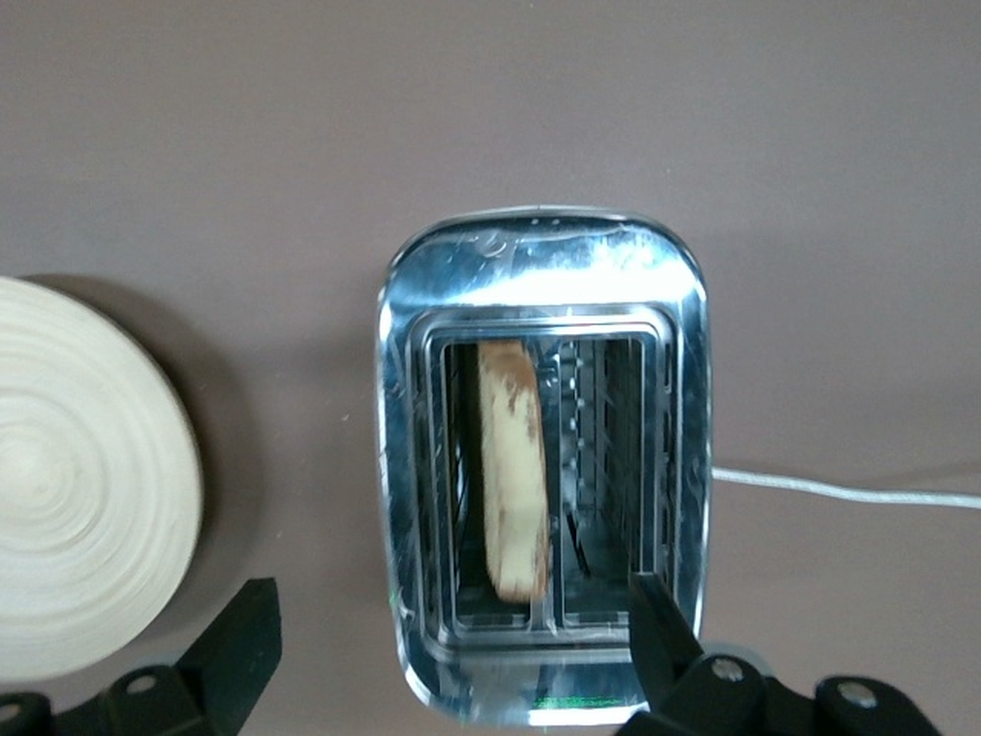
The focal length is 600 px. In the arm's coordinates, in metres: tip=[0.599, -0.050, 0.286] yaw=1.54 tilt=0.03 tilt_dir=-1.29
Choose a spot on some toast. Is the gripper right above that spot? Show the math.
Toast: pixel (514, 476)
Going straight down, the gripper lands at: (473, 484)
Gap right in the picture ~ 0.017 m
Gap up in the picture ~ 0.009 m
Picture right, in the arm's axes = (cos(yaw), sin(yaw)) = (cos(1.54), sin(1.54)) = (0.031, 1.000)
Picture up, in the arm's axes = (-sin(yaw), cos(yaw)) = (-1.000, 0.031)
Move = gap right * picture right + gap up * picture up = 0.017 * (0.031, 1.000) + 0.009 * (-1.000, 0.031) = (-0.008, 0.017) m
Target = tip + move = (0.599, -0.050) + (-0.008, 0.017) = (0.591, -0.033) m
Distance to move = sqrt((-0.008)**2 + 0.017**2) = 0.019 m
Lined up (within 0.02 m)? 0.019 < 0.02, so yes
